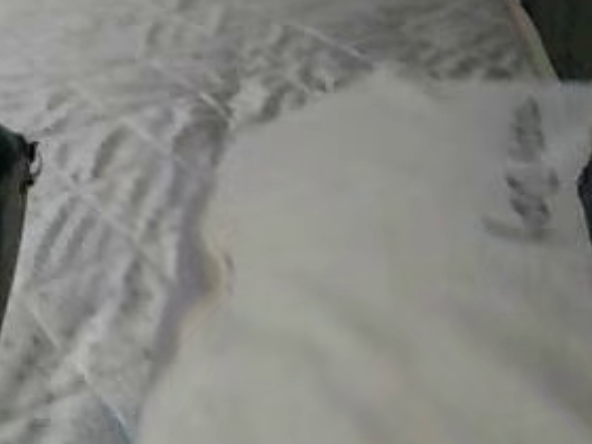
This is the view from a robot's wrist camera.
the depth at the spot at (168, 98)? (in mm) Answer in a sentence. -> From the lens, the spot at (168, 98) is about 810 mm away.
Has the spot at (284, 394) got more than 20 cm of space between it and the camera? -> yep
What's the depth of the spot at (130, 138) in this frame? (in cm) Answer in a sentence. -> The depth of the spot at (130, 138) is 75.0 cm.
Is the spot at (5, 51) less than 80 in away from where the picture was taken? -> yep
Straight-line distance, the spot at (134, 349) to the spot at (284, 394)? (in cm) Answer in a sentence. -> The straight-line distance between the spot at (134, 349) and the spot at (284, 394) is 26.8 cm.
